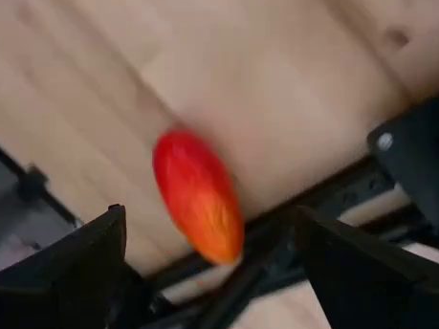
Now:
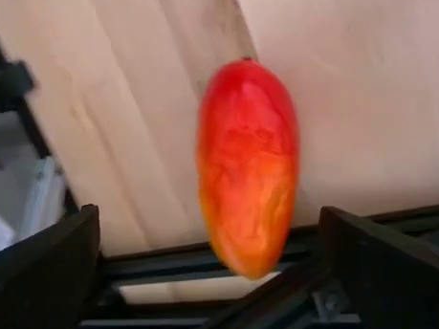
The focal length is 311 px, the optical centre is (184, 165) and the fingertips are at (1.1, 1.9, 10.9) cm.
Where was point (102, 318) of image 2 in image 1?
[155, 320]
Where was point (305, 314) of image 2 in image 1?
[262, 277]
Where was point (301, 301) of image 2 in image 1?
[257, 270]
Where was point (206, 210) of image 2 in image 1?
[184, 234]
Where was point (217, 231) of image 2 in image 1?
[195, 243]
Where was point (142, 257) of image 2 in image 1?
[167, 270]
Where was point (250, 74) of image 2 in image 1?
[173, 141]
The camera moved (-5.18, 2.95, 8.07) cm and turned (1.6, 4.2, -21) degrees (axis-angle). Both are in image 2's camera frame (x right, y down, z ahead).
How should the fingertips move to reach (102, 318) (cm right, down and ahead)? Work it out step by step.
In image 1: (155, 320)
Lens distortion: small
Corrected for the turn = (155, 320) rotated by (-1.6, -4.2, 21) degrees = (75, 308)
Parallax in x = 75 - 102 = -27 px
Pixels from centre = 75 - 184 = -109 px
Depth = (focal length * move right - pixels from centre * move ahead) / parallax = (311 * (-5.18) - (-109) * 8.07) / (-27) = (-1610.98 - (-879.63)) / (-27) = -731.35 / (-27) = 27.1 cm
Right of the camera = (x - centre x) * depth / focal length = (102 - 184) * 27.1 / 311 = -7.1 cm
Down from the camera = (y - centre y) * depth / focal length = (318 - 165) * 27.1 / 311 = 13.3 cm
From the fingertips = (right, down, depth) - fingertips = (-7.1, 13.3, 27.1) - (1.1, 1.9, 10.9) = (-8.2, 11.4, 16.2) cm
Would the fingertips close on that exact spot? no
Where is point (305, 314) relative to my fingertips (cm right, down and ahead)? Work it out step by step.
In image 1: (262, 277)
Lens distortion: small
Corrected for the turn = (262, 277) rotated by (-1.6, -4.2, 21) degrees = (193, 302)
Parallax in x = 193 - 305 = -112 px
Pixels from centre = 193 - 184 = 9 px
Depth = (focal length * move right - pixels from centre * move ahead) / parallax = (311 * (-5.18) - 9 * 8.07) / (-112) = (-1610.98 - 72.63) / (-112) = -1683.61 / (-112) = 15.0 cm
Right of the camera = (x - centre x) * depth / focal length = (305 - 184) * 15.0 / 311 = 5.8 cm
Down from the camera = (y - centre y) * depth / focal length = (314 - 165) * 15.0 / 311 = 7.2 cm
From the fingertips = (right, down, depth) - fingertips = (5.8, 7.2, 15.0) - (1.1, 1.9, 10.9) = (4.7, 5.3, 4.1) cm
Would the fingertips close on that exact spot? no
